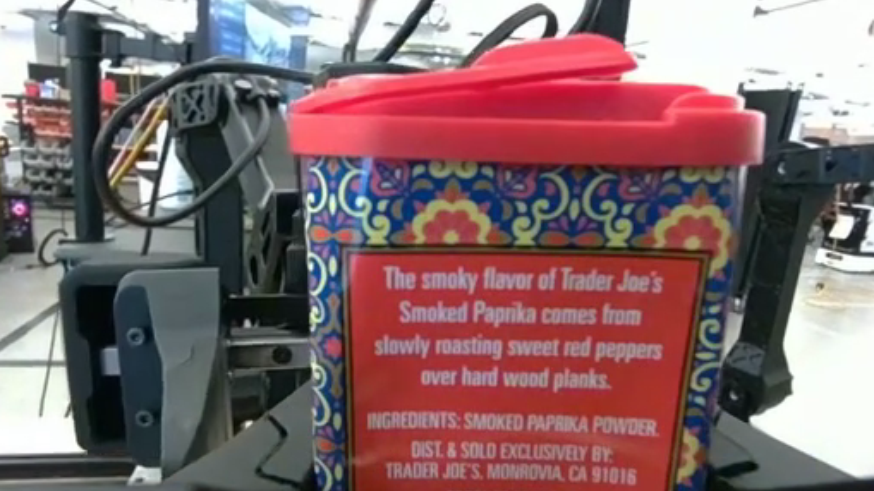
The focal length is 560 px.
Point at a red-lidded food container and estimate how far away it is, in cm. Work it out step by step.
Pixel: (522, 179)
Edges: (311, 304), (725, 304)
Span in pixels = 725 - 311 = 414 px
Physical span ≈ 4.0 cm
Depth = focal length * physical span / span in pixels = 560 * 4.0 / 414 = 5.4 cm
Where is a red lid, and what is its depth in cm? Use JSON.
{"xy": [538, 107], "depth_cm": 5.4}
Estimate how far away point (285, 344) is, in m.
0.184
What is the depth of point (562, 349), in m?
0.054
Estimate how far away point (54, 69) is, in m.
4.640
